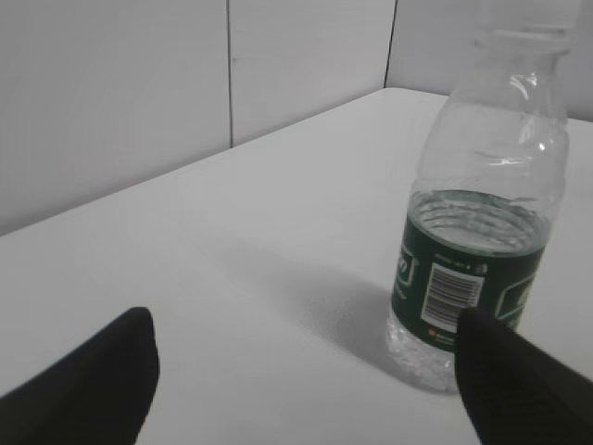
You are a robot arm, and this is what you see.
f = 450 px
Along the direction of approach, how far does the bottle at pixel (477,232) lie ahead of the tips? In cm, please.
8

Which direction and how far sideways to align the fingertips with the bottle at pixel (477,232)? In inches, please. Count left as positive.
-3

